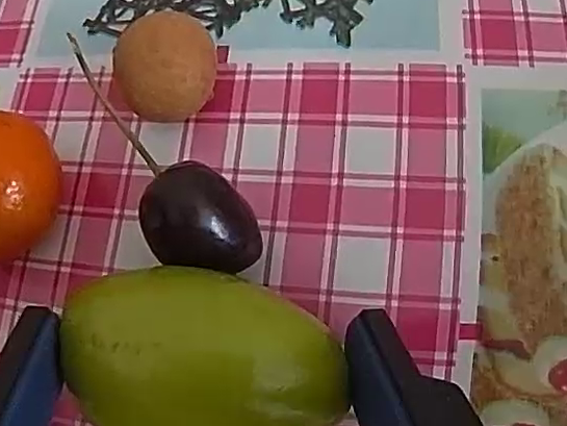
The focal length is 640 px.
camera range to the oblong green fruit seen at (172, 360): 107 mm
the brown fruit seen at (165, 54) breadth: 25 mm
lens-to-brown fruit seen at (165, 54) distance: 146 mm
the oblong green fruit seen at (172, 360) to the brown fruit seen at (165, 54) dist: 70 mm
